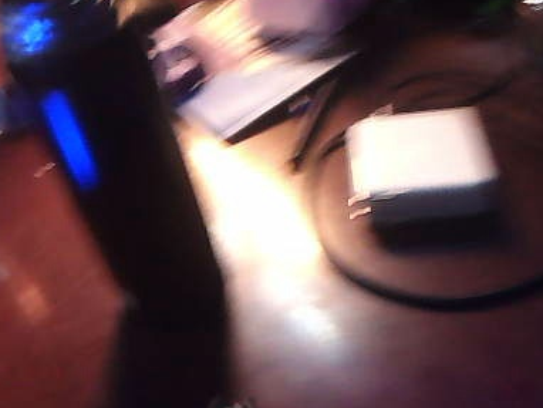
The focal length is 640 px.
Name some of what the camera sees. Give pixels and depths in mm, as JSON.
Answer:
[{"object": "black thermos", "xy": [107, 148], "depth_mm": 290}]

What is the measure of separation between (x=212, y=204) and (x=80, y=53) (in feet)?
0.65

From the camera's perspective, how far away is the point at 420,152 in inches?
15.97

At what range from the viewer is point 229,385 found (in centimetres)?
34.2

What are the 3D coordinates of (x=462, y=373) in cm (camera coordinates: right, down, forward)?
(9.4, 8.3, 32.3)

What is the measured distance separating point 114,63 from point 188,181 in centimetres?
8.0

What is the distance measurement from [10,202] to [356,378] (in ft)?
0.96

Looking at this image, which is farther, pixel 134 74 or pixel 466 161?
pixel 466 161

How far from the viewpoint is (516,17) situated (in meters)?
0.55

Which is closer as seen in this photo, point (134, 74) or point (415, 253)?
point (134, 74)

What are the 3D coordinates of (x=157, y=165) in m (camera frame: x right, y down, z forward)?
(-0.054, -0.018, 0.306)

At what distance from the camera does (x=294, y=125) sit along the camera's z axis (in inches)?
19.44

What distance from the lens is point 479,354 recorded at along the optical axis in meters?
0.33

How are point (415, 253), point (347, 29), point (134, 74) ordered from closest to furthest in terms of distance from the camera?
point (134, 74) → point (415, 253) → point (347, 29)

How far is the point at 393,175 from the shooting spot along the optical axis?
0.40 meters

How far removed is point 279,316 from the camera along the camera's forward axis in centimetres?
36.8

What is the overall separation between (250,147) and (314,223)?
9.9 cm

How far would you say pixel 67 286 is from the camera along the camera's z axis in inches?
16.19
